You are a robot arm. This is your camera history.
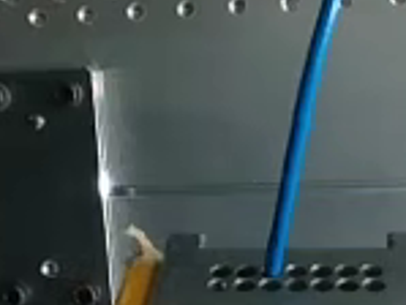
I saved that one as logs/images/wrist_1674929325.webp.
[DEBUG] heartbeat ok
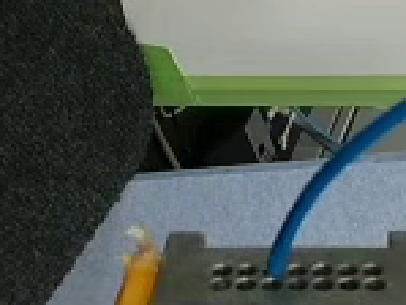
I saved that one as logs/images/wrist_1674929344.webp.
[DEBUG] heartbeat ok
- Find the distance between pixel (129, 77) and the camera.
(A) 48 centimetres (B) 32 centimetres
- (A)
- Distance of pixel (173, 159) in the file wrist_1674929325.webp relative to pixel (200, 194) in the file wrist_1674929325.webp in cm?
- 2 centimetres
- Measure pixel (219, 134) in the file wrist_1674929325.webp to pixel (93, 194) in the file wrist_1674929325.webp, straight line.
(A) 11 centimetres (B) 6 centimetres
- (B)
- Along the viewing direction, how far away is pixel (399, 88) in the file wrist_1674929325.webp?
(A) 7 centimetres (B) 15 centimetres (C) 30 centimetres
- (C)
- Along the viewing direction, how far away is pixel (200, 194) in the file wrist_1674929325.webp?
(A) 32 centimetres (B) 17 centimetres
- (A)
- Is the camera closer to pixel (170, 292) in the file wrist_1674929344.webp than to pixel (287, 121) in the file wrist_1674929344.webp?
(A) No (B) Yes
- (B)
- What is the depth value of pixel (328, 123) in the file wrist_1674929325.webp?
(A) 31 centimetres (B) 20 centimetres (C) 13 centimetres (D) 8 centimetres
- (A)
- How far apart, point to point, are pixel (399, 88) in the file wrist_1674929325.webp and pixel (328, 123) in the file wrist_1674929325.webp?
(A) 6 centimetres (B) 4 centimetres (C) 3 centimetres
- (C)
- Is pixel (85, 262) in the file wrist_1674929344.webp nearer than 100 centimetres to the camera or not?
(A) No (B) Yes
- (B)
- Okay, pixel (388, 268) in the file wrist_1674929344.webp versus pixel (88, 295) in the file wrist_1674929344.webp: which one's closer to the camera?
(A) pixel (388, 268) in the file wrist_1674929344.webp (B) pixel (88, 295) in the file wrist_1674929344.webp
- (A)
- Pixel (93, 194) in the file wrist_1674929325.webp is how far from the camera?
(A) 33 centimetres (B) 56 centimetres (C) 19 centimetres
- (A)
